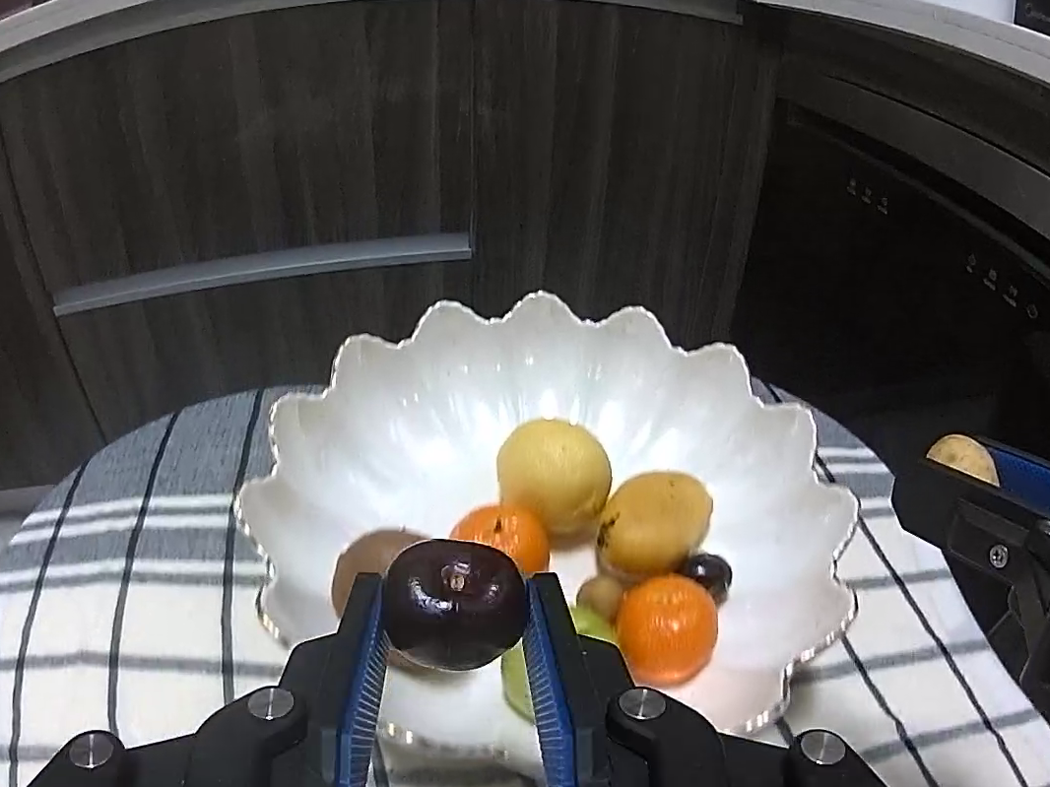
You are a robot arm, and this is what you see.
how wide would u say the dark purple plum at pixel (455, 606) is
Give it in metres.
Best guess: 0.027 metres.
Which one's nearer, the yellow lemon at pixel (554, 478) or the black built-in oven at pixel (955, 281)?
The yellow lemon is nearer.
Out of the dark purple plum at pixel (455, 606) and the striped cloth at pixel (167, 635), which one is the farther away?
The striped cloth is further.
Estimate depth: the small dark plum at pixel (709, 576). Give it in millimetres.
259 millimetres or so.
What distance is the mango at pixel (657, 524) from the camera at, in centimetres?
26.9 centimetres or so.
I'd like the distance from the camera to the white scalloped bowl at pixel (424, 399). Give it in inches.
Roughly 13.9 inches from the viewpoint.
